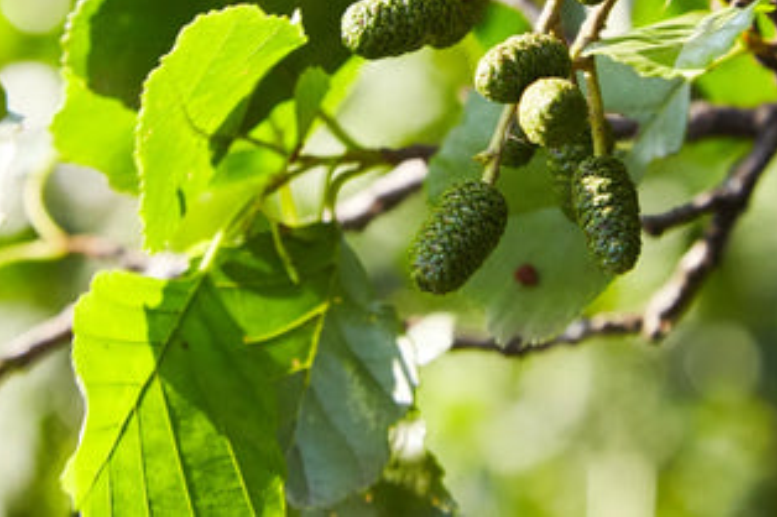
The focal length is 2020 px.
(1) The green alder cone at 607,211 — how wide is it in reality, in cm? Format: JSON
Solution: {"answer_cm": 0.9}
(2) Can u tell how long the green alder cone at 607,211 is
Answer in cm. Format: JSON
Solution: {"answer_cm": 1.6}
